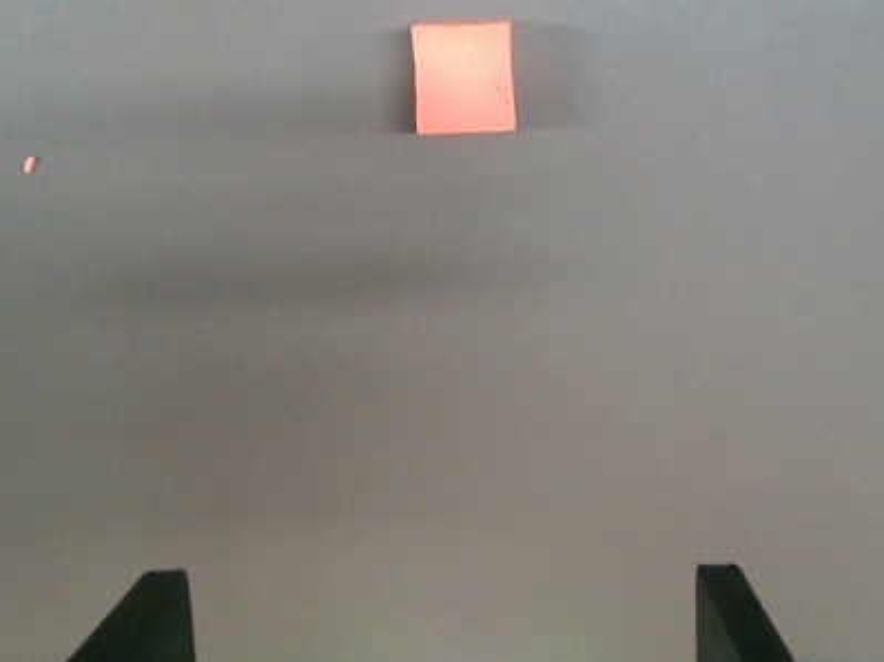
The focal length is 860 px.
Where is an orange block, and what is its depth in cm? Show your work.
Position in the image: (464, 58)
Edge pixels: (462, 24), (466, 132)
Apparent span = √((466 − 462)² + (132 − 24)²) = 108 px
Real span ≈ 6.5 cm
Depth = focal length × real span / apparent span = 860 × 6.5 / 108 = 51.8 cm
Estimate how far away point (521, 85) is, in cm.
56.0
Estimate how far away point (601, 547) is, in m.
0.667
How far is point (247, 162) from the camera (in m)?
0.577
